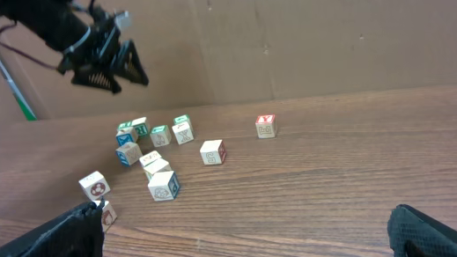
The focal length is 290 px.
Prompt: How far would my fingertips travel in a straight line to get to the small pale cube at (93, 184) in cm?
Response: 41.9 cm

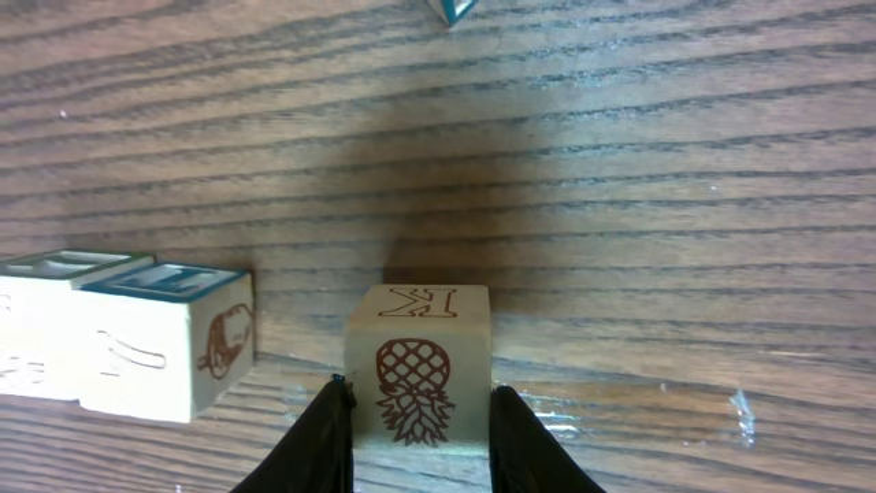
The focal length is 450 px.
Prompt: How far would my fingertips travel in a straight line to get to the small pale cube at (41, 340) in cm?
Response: 9.4 cm

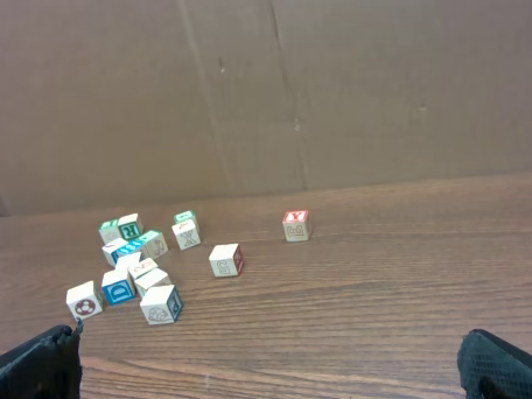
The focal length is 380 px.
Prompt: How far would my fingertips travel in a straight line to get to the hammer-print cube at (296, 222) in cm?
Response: 40.1 cm

